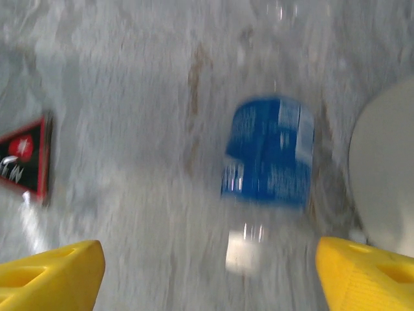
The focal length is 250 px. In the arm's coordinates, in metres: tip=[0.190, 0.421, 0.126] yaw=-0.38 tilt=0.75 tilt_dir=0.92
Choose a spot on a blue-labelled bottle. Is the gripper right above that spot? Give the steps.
Blue-labelled bottle: at (268, 155)
Spot straight below the gripper: (177, 239)
Error right in the image ≈ 0.049 m
Error up in the image ≈ 0.051 m
Image right, in the arm's axes = (cos(yaw), sin(yaw)) = (cos(-0.38), sin(-0.38)) = (0.929, -0.371)
Image up, in the arm's axes = (-sin(yaw), cos(yaw)) = (0.371, 0.929)
Move = error right × image right + error up × image up = 0.049 × (0.929, -0.371) + 0.051 × (0.371, 0.929) = (0.064, 0.029) m
Target = tip + move = (0.190, 0.421) + (0.064, 0.029) = (0.254, 0.450) m
Length of the move = √(0.064² + 0.029²) = 0.070 m
Lined up (within 0.02 m)? 0.070 ≥ 0.02, so no
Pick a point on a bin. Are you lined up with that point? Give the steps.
Bin: at (385, 175)
Spot straight below the gripper: (177, 239)
Error right in the image ≈ 0.206 m
Error up in the image ≈ 0.055 m
Image right, in the arm's axes = (cos(yaw), sin(yaw)) = (cos(-0.38), sin(-0.38)) = (0.929, -0.371)
Image up, in the arm's axes = (-sin(yaw), cos(yaw)) = (0.371, 0.929)
Move = error right × image right + error up × image up = 0.206 × (0.929, -0.371) + 0.055 × (0.371, 0.929) = (0.212, -0.025) m
Target = tip + move = (0.190, 0.421) + (0.212, -0.025) = (0.402, 0.396) m
Length of the move = √(0.212² + (-0.025)²) = 0.213 m
Lined up (within 0.02 m)? 0.213 ≥ 0.02, so no
